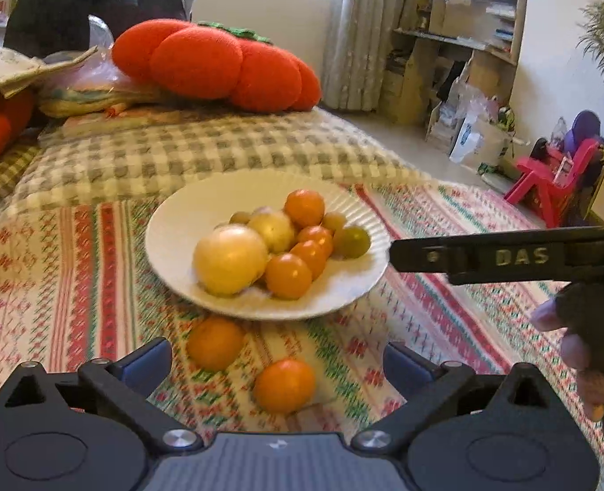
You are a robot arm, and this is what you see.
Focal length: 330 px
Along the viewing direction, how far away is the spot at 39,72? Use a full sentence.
From where the picture was taken, the spot at 39,72 is about 32.3 cm away.
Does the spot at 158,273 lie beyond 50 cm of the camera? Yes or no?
No
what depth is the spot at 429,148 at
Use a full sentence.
From where the picture was taken, the spot at 429,148 is about 189.9 cm away.
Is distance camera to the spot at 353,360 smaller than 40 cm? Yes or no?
Yes
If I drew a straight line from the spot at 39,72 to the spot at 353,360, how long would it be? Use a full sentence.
The distance separating the spot at 39,72 and the spot at 353,360 is roughly 55.8 cm.
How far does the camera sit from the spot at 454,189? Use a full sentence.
The distance between the lens and the spot at 454,189 is 51.1 cm.
